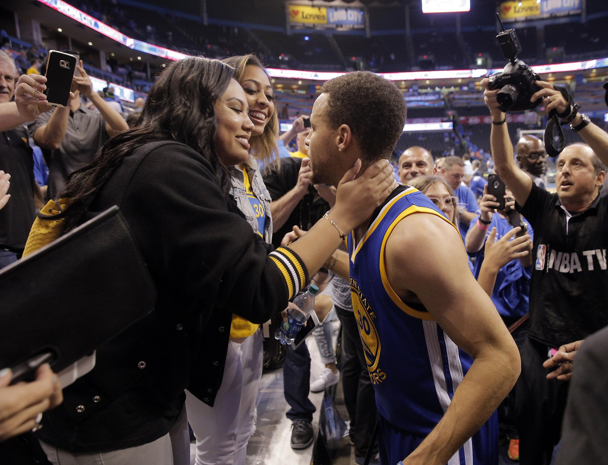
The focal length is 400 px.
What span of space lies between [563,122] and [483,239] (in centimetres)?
94

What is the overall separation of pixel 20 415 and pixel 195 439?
106 inches

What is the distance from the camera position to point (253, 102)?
2.08m

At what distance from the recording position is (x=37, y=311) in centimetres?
67

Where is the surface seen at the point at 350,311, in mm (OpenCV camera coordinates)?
(329, 563, 2838)

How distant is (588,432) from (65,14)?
2297 centimetres

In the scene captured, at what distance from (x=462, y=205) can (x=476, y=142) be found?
27.5 m

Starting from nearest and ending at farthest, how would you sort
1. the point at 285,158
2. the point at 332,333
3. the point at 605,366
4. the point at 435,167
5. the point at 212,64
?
the point at 605,366
the point at 212,64
the point at 285,158
the point at 332,333
the point at 435,167

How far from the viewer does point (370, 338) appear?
4.52ft

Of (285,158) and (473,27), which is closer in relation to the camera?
(285,158)

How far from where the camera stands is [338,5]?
31.1m

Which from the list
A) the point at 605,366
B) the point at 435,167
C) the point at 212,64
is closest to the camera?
the point at 605,366

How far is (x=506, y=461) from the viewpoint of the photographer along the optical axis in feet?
9.14

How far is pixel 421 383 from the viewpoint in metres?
1.23

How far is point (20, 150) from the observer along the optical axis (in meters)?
2.45

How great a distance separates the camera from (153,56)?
2544 cm

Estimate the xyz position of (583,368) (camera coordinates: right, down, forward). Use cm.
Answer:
(29, 14, 42)

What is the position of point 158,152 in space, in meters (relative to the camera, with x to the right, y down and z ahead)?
(-0.34, -0.19, 0.94)

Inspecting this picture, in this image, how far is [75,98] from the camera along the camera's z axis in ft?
9.56

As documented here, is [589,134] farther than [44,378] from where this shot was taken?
Yes

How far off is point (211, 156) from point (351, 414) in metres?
2.56

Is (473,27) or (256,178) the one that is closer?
(256,178)

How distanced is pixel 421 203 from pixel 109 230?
91 centimetres
